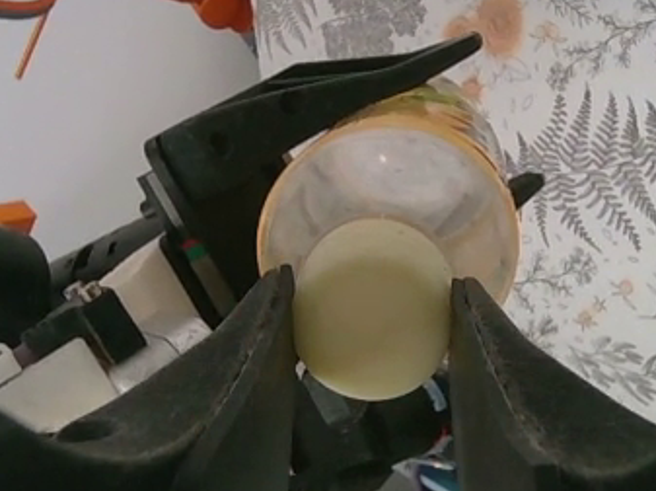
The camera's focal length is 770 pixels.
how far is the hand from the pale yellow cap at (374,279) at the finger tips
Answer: Looks like 1.3 cm.
